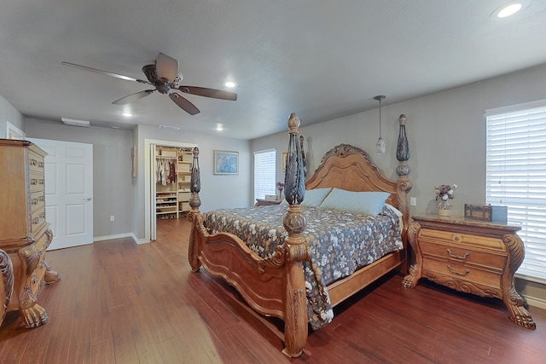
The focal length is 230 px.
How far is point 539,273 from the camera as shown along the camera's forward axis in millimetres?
2240

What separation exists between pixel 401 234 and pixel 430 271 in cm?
54

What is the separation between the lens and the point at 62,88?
2.69m

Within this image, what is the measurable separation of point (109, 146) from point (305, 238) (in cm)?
503

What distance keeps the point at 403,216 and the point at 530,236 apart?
114 cm

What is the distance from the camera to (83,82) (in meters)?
2.52

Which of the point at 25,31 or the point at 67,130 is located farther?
the point at 67,130

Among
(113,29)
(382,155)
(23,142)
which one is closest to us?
(113,29)

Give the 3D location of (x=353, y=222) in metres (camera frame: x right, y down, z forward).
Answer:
(0.87, 0.43, 2.47)

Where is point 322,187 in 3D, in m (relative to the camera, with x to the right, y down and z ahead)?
(0.92, 0.11, 4.21)

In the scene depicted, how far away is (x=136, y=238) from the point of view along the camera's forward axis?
4645 millimetres

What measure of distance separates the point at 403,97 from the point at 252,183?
165 inches

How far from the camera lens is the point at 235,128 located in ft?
16.0

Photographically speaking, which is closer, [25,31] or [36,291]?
[25,31]

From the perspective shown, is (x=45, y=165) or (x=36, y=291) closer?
(x=36, y=291)

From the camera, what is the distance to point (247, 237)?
2320 millimetres

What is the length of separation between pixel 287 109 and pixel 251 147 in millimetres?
2909

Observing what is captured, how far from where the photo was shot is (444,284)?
246 centimetres

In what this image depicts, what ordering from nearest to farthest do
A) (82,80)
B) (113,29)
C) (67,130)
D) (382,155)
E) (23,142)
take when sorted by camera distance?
(113,29) → (23,142) → (82,80) → (382,155) → (67,130)

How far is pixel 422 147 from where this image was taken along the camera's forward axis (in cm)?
309

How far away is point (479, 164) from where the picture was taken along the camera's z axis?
2.60 metres

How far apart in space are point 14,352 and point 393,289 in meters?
3.46

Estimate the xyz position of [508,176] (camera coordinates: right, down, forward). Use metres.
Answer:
(2.51, -0.06, 2.44)
